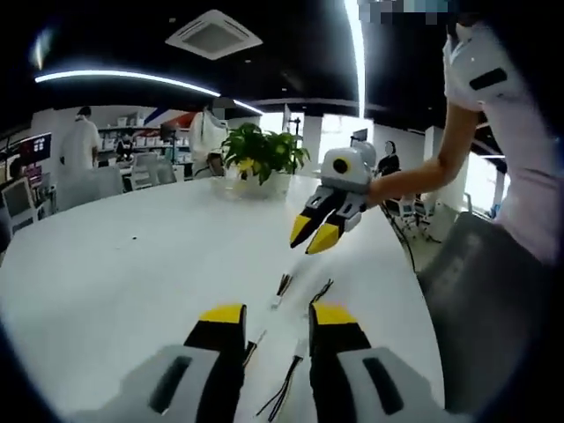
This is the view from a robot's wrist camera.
distance camera to the white worktop at (x=132, y=273) - 0.224 m
the spot at (x=350, y=174) depth - 0.255 m
sensor-to-spot at (x=369, y=182) distance - 0.264 m
